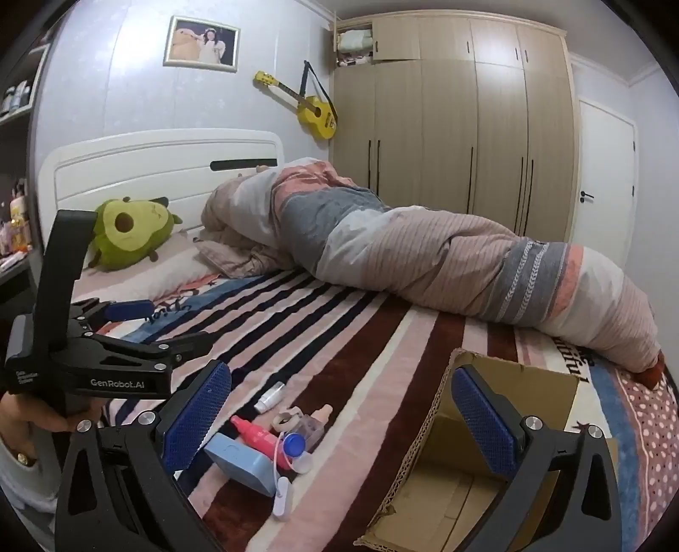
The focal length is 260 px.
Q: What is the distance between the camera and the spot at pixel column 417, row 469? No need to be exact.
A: around 0.26 m
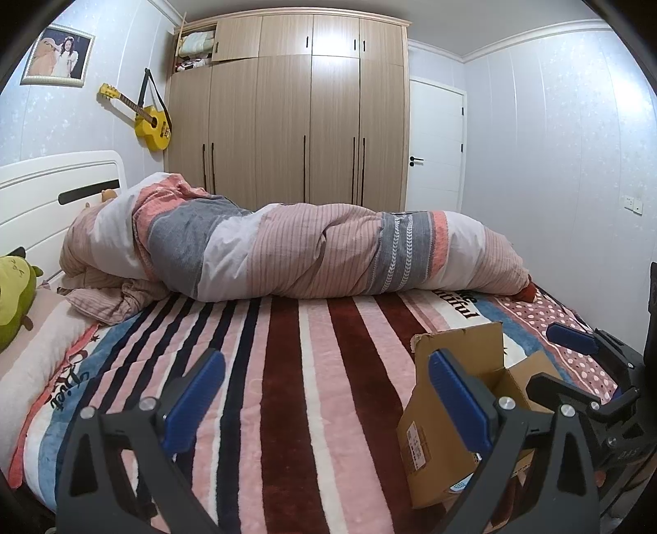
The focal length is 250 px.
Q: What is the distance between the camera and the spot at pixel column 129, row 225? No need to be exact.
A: around 0.51 m
